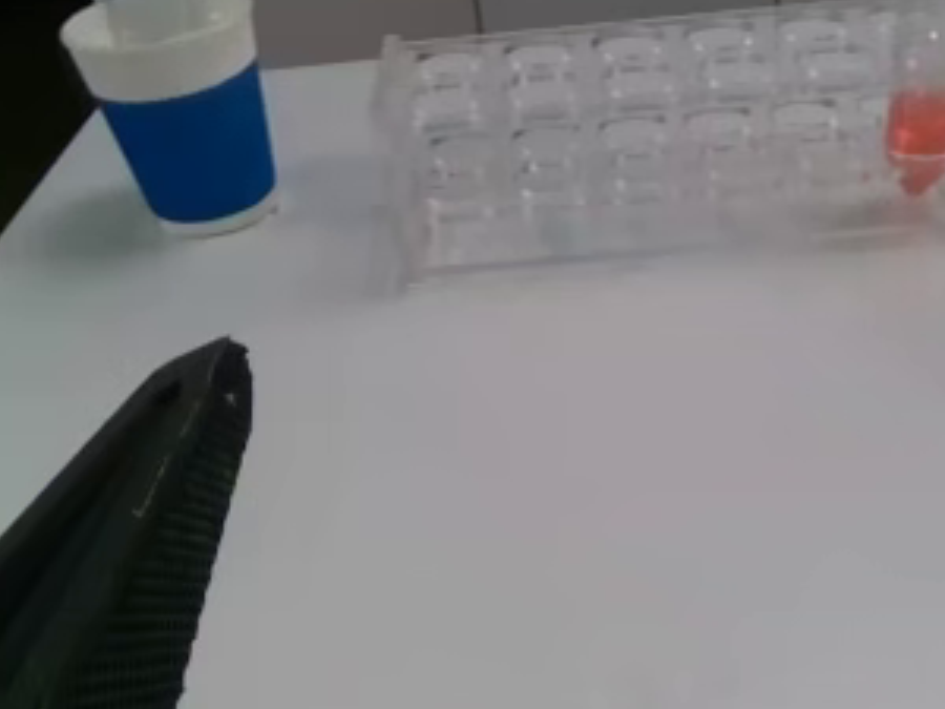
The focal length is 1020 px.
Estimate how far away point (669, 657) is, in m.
0.270
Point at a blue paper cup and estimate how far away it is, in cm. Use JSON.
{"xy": [171, 83], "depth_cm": 40.9}
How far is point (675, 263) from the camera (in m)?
0.409
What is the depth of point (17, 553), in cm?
8.5
